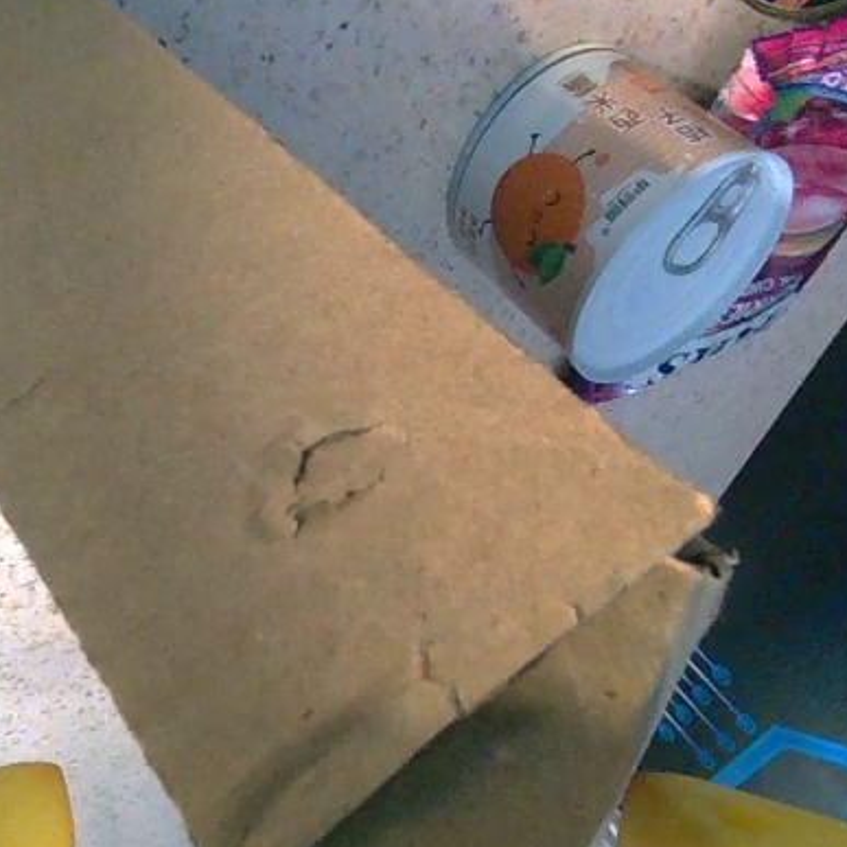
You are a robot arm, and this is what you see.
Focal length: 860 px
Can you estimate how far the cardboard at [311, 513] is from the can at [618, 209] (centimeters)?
~16.7 cm
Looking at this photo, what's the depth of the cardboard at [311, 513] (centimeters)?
The depth is 8.4 cm.
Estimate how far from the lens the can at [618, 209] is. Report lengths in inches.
It's roughly 8.4 in from the lens.
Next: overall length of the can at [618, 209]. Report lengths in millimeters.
It's 95 mm long.
